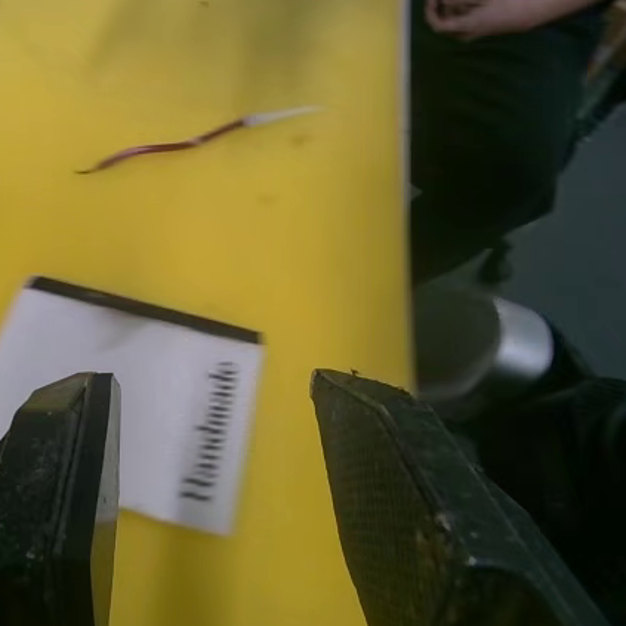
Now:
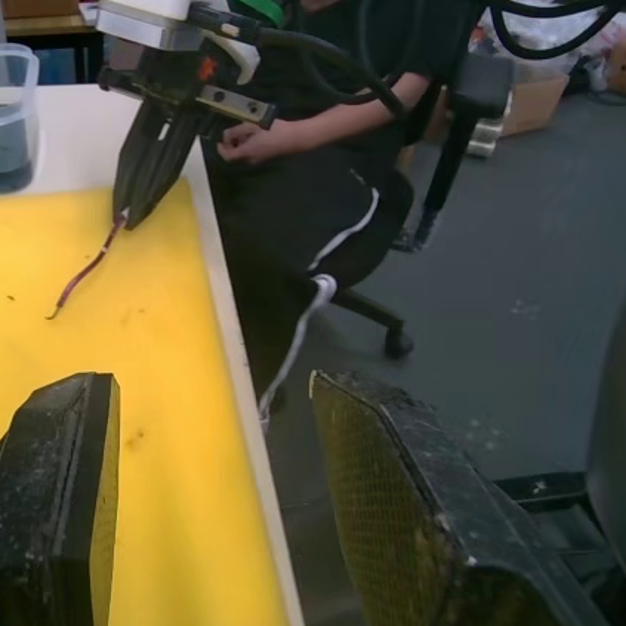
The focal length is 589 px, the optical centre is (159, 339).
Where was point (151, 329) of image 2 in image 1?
[337, 76]
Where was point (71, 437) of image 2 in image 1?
on the gripper
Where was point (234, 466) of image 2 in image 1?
[389, 197]
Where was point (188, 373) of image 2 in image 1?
[364, 119]
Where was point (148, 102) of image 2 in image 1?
out of view
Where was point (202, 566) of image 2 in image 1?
[344, 254]
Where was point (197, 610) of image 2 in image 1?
[333, 280]
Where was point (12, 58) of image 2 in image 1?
out of view
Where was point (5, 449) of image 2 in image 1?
on the gripper
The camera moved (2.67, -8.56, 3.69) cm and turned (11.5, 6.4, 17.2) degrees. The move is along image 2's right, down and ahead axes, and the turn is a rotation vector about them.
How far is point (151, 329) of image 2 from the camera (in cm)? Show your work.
Same point in image 1: (337, 76)
Lens distortion: small
Corrected for the turn = (337, 76) rotated by (-11.5, -6.4, -17.2) degrees = (198, 183)
Parallax in y = 183 - 329 = -146 px
Pixels from centre = 183 - 339 = -156 px
Depth = (focal length · move down - pixels from centre · move ahead) / parallax = (589 · (-8.56) - (-156) · 3.69) / (-146) = (-5041.84 - (-575.64)) / (-146) = -4466.2 / (-146) = 30.6 cm
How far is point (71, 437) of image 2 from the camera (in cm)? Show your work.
Same point in image 1: it moves with the camera, so can't triangulate
Depth ≈ 7.2 cm
